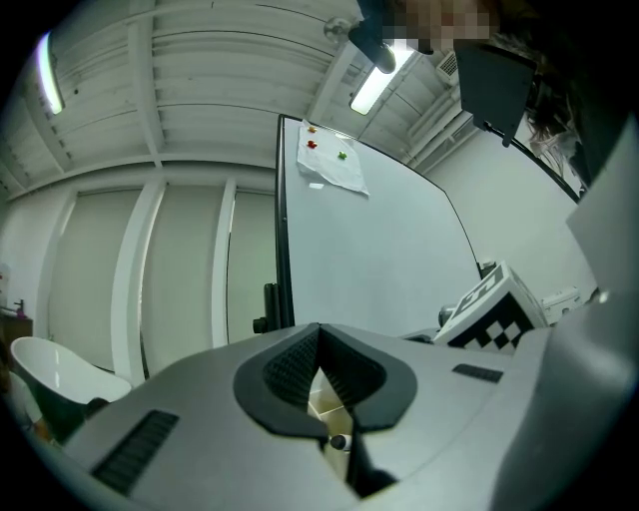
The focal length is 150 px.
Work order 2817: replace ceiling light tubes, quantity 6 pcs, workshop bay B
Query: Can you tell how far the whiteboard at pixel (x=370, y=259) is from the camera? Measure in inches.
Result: 12.1 inches.
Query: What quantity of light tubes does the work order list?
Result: The work order lists 6 pcs of ceiling light tubes.
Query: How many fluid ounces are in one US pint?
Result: 16 US fluid ounces
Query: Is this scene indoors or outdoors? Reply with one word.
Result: Indoors
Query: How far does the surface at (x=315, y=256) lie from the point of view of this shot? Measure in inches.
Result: 10.2 inches.
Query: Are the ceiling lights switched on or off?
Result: The ceiling lights are switched on.
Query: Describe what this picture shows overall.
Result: A wide fisheye view looks past a grey gripper with dark jaws toward a large white panel with a dark frame. A white sheet or cloth with a few small colourful items is near the top of the panel, and a white chair is off to the left. Above are a white beamed ceiling and bright strip lights.
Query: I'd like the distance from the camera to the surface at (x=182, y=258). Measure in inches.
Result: 46.4 inches.
